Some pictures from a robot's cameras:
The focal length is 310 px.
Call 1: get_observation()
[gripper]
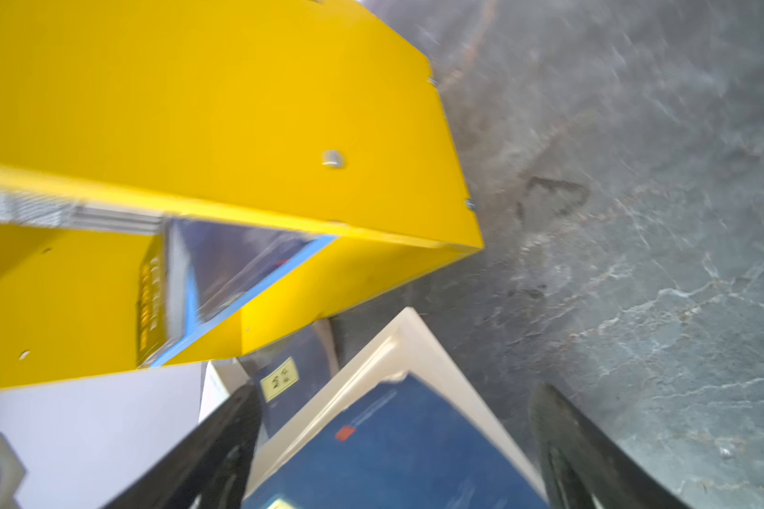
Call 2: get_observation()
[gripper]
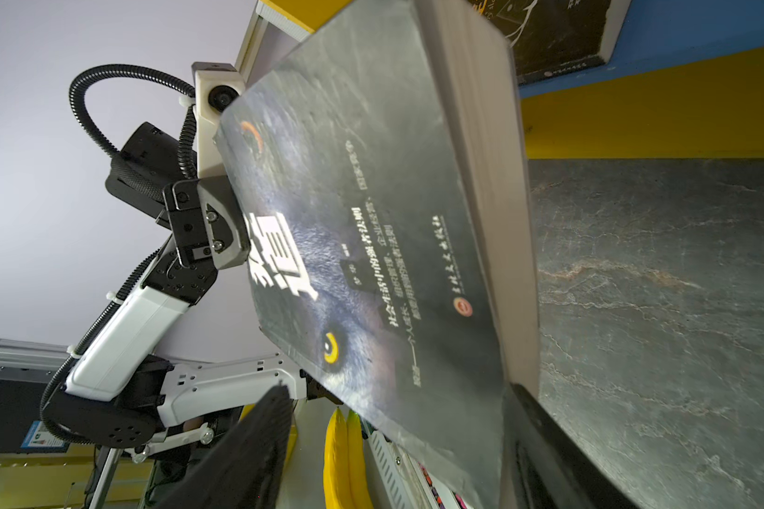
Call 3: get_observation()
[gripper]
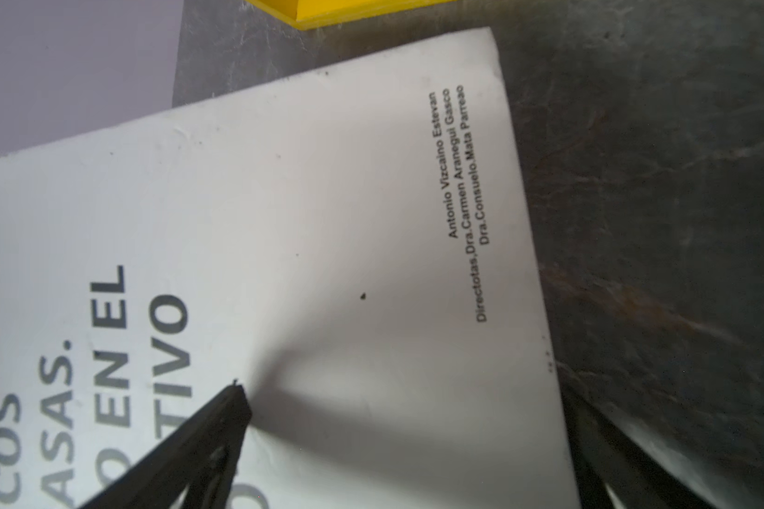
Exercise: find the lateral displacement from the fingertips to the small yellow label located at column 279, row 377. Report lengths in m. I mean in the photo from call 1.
The lateral offset of the small yellow label located at column 279, row 377 from the gripper fingertips is 0.158 m left.

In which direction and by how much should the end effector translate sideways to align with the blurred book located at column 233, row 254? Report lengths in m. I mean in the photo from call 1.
Measured left/right from the fingertips, the blurred book located at column 233, row 254 sits 0.111 m left.

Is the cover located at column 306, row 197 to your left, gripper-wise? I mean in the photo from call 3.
Yes

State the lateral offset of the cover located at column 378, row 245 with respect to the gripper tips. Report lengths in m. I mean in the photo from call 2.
Measured left/right from the fingertips, the cover located at column 378, row 245 sits 0.004 m left.

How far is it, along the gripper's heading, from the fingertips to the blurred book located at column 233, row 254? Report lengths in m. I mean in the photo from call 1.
The fingertips would draw even with the blurred book located at column 233, row 254 after a forward move of 0.128 m.

